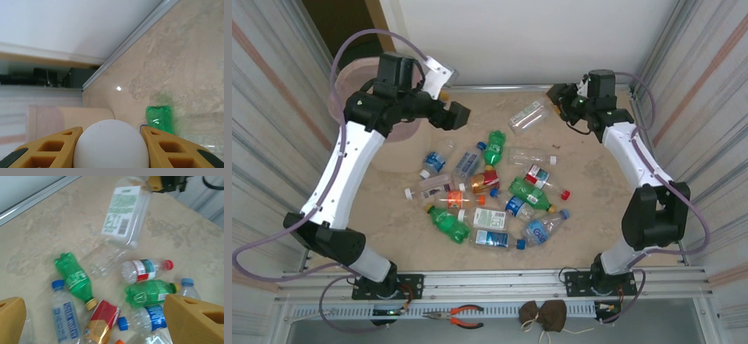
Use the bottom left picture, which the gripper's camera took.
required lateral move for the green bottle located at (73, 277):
Left.
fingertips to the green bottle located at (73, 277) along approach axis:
10 in.
